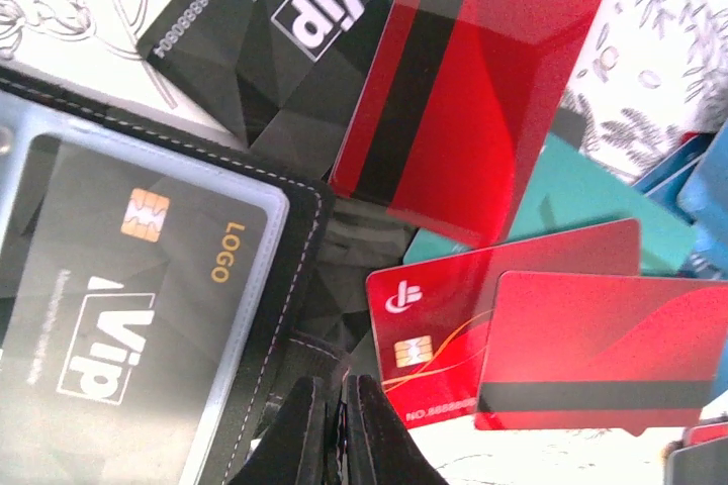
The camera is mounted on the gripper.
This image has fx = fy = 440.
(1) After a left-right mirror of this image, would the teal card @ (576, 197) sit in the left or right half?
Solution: left
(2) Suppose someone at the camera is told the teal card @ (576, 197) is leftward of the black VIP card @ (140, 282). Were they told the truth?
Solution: no
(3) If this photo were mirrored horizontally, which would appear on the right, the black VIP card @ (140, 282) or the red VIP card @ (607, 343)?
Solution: the black VIP card
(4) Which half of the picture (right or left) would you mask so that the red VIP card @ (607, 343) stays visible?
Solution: left
